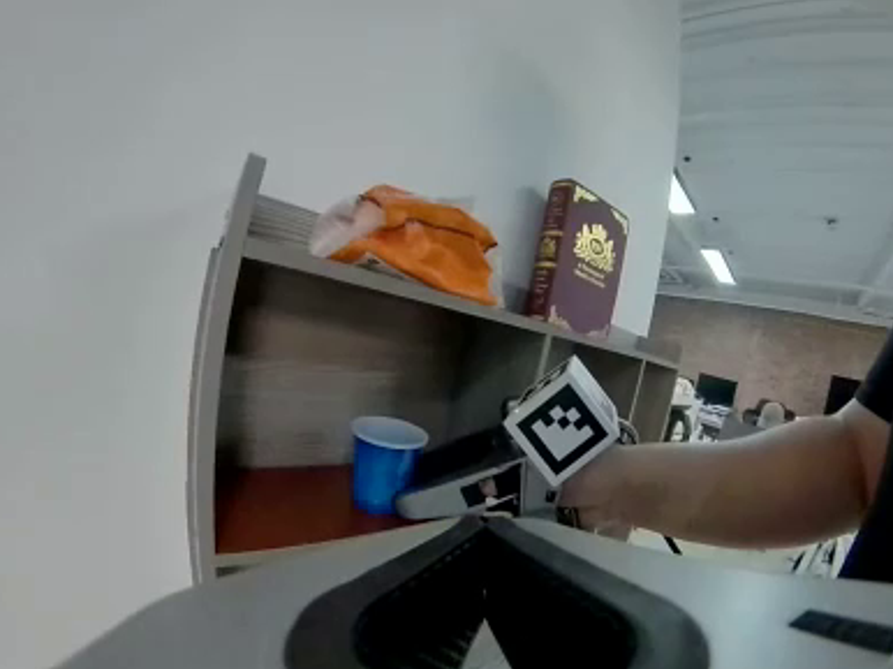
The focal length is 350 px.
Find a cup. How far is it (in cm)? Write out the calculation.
Location: (382, 461)
Edge pixels: (352, 466), (415, 466)
Size in the image = 415 - 352 = 63 px
Actual size ≈ 5.8 cm
Depth = focal length × actual size / size in the image = 350 × 5.8 / 63 = 32.2 cm
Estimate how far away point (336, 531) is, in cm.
26.2
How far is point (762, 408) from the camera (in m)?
2.476
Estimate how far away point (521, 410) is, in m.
0.255
